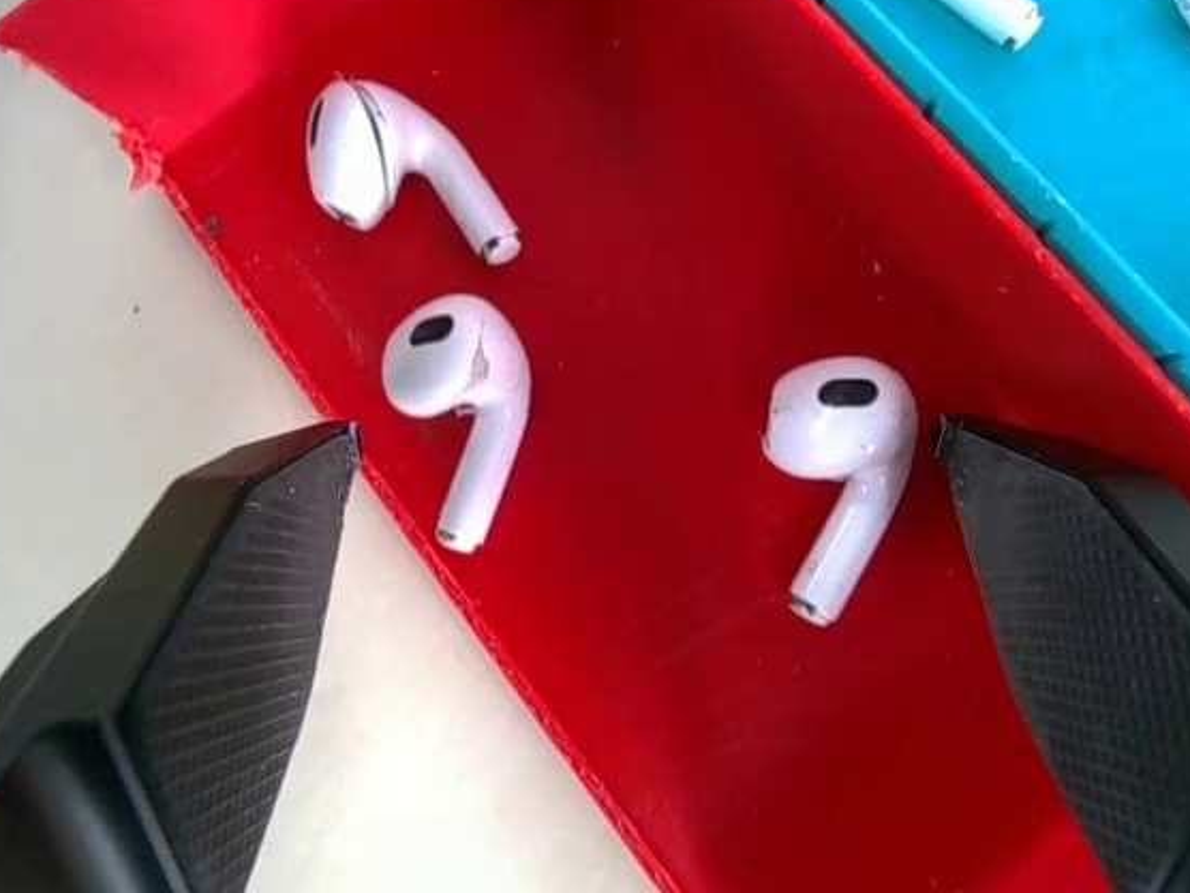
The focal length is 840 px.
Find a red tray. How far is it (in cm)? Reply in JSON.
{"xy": [737, 206], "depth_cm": 12.8}
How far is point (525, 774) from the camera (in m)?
0.121
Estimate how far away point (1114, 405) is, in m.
0.091
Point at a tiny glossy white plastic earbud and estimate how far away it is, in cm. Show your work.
Location: (842, 416)
Endpoints: (808, 620), (854, 359)
Size in pixels = sqrt((854 - 808)^2 + (620 - 359)^2) = 265 px
Actual size ≈ 3.6 cm
Depth = focal length * actual size / size in pixels = 840 * 3.6 / 265 = 11.4 cm
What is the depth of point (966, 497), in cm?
9.6
